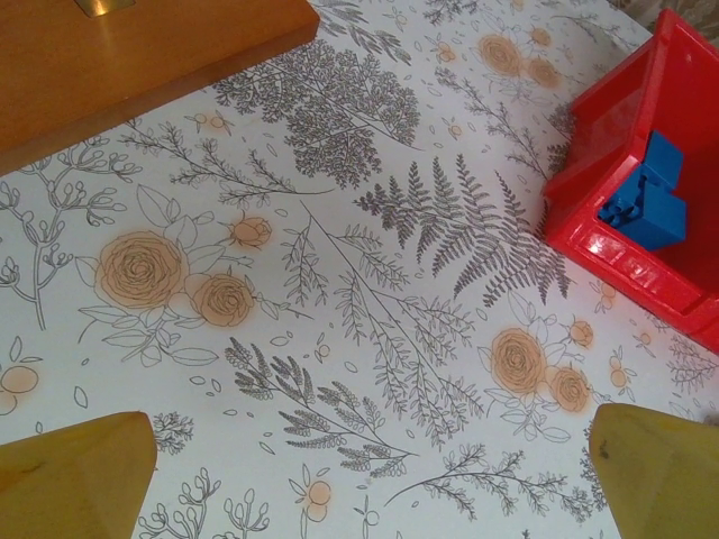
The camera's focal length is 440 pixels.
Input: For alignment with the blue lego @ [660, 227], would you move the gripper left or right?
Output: Right.
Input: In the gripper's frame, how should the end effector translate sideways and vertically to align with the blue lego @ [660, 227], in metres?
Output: Right by 0.20 metres and down by 0.03 metres.
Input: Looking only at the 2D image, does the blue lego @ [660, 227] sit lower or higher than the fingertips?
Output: Higher.
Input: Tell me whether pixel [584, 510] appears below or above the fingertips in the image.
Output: Below.
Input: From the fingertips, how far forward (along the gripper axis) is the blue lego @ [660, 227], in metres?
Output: 0.21 metres.
